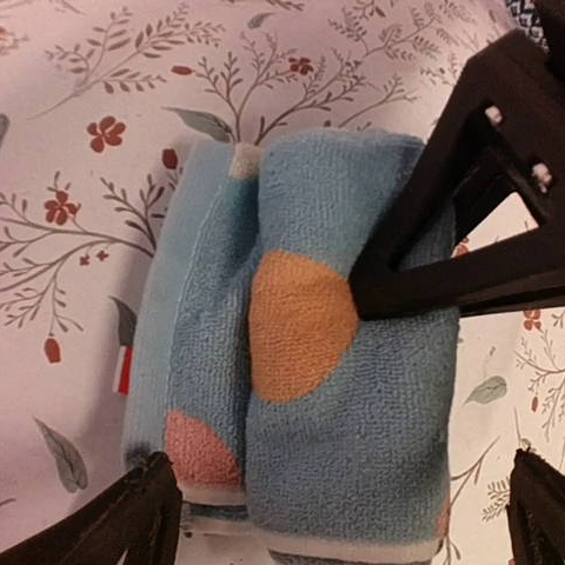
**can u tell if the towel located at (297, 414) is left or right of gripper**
left

